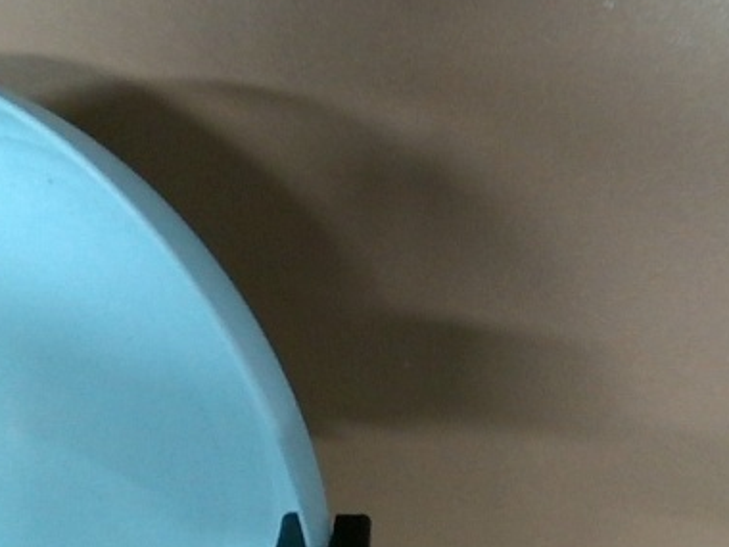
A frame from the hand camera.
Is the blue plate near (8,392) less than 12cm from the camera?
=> No
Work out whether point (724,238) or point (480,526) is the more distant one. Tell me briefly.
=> point (480,526)
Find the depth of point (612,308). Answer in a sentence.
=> It's 18.7cm away.
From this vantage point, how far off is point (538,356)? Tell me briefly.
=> Roughly 19.8cm.
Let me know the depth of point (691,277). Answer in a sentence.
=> It's 18.0cm away.
